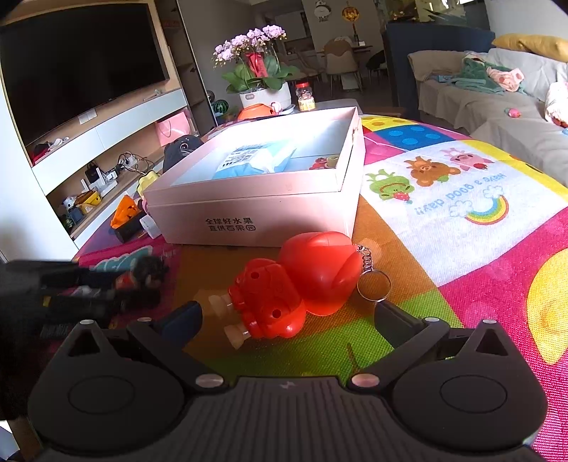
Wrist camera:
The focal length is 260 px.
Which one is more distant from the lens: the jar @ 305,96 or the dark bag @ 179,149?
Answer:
The jar
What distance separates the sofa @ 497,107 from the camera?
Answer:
27.9 inches
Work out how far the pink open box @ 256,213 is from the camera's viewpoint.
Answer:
8.2 inches
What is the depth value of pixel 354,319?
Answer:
6.0 inches
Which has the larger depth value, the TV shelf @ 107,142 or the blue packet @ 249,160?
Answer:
The TV shelf
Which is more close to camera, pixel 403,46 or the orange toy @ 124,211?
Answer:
The orange toy @ 124,211
